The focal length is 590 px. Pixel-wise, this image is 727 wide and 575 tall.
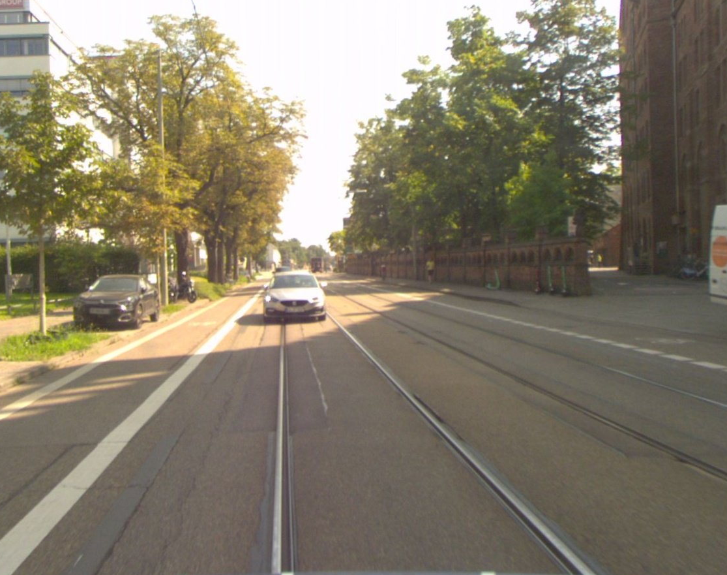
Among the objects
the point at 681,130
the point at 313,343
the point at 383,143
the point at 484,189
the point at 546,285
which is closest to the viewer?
the point at 313,343

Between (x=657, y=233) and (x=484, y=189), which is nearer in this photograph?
(x=484, y=189)

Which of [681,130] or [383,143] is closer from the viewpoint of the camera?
[681,130]

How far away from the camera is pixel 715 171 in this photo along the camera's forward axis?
38427 mm

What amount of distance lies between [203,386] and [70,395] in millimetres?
1883

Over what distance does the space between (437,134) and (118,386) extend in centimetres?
2938

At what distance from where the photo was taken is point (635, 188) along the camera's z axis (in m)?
57.4

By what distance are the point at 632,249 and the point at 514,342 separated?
45.7m

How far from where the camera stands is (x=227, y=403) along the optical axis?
7305mm

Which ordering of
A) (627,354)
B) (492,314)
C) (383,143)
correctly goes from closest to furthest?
(627,354) → (492,314) → (383,143)

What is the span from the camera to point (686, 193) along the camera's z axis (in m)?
47.5

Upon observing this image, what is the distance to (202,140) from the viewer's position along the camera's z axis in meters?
28.4

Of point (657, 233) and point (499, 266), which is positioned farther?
point (657, 233)

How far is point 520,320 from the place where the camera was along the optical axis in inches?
676

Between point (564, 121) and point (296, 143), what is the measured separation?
19.4m

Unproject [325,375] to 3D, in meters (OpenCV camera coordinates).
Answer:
(-0.67, 1.33, 8.99)

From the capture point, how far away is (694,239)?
43.6 metres

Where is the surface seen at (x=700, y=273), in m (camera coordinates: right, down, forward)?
(17.65, -0.77, 34.66)

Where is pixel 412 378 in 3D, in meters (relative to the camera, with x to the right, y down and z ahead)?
(0.61, 1.30, 8.75)

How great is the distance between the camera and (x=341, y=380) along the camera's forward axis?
8.59m

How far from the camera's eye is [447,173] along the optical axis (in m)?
36.0

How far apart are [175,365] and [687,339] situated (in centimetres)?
1039

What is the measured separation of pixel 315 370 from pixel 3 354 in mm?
6559
